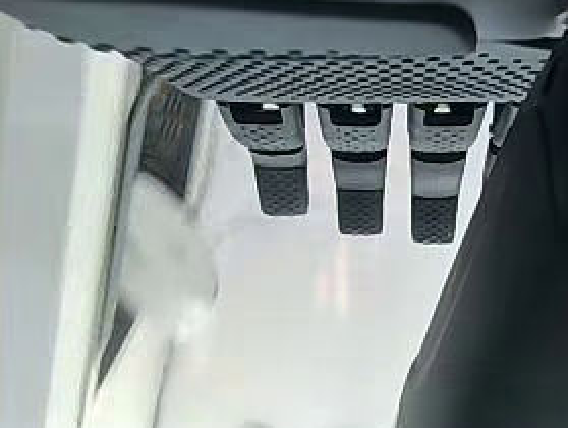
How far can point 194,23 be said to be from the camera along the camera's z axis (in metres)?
0.070

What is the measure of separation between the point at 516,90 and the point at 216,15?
0.169 feet

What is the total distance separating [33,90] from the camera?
1.188ft

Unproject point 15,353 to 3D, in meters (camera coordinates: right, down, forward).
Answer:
(-0.168, 0.090, 0.438)

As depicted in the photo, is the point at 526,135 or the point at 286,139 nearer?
the point at 526,135

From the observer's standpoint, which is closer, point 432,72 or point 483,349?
point 483,349

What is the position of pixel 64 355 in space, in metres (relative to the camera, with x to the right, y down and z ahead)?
(-0.146, 0.097, 0.459)

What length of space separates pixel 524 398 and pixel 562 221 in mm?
22

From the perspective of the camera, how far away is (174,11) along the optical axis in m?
0.068

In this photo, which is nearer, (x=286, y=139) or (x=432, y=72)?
(x=432, y=72)

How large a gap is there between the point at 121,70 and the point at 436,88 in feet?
1.096

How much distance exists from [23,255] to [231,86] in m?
0.340

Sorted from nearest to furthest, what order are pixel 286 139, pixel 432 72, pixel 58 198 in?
pixel 432 72
pixel 286 139
pixel 58 198

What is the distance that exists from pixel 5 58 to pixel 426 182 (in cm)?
30.3

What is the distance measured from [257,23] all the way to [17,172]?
34.6 cm

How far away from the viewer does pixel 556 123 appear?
6.0 centimetres

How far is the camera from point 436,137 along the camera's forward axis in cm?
14.7

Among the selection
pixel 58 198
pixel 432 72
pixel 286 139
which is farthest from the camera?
pixel 58 198

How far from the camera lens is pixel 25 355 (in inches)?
17.23

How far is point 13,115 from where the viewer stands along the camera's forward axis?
36.8cm

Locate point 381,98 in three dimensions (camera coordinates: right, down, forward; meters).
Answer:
(0.018, -0.021, 0.111)

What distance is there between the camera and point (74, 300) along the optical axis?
449mm

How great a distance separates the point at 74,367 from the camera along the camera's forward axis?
19.61 inches
